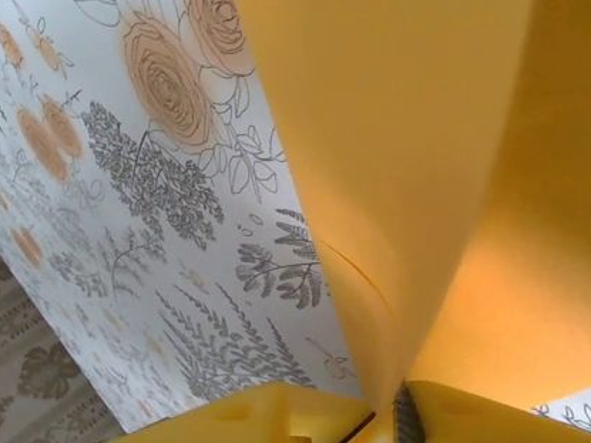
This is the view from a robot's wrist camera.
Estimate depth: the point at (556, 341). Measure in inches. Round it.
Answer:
~4 inches.
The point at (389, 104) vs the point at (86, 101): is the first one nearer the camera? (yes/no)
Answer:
Yes.
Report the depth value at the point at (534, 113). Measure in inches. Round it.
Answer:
~3 inches.
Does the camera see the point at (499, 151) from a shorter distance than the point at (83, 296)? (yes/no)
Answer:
Yes.
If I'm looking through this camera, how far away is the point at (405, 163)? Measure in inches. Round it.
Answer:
~4 inches.
